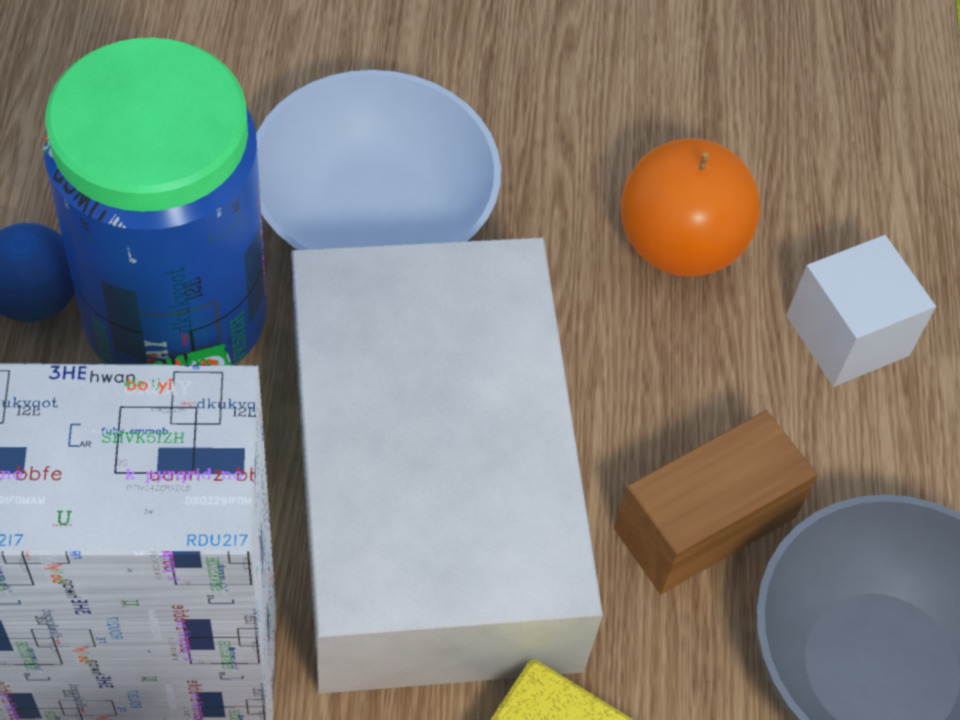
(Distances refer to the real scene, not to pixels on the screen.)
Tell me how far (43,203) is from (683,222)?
0.950 feet

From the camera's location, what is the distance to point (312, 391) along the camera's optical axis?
688 mm

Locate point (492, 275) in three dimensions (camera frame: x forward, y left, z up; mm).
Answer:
(722, -5, 35)

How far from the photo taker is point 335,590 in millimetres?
645

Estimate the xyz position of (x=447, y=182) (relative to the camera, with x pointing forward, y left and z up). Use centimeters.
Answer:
(81.0, 1.5, 8.2)

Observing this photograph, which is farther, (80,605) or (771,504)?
(771,504)

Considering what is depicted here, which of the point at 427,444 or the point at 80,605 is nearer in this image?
the point at 80,605

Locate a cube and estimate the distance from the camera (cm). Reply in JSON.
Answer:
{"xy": [859, 310], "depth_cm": 74.9}

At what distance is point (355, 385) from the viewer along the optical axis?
2.265ft

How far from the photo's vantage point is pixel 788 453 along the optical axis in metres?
0.71

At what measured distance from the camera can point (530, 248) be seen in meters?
0.73

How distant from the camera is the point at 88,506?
0.51 m

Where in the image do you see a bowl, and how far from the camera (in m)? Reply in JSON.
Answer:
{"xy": [375, 163], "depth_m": 0.817}

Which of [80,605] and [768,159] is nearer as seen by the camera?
[80,605]

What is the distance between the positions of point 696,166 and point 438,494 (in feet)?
0.65

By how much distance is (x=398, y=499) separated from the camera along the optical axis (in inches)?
26.22

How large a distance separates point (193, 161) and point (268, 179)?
14.8 centimetres

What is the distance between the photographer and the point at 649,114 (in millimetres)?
849

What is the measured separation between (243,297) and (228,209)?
2.61 inches
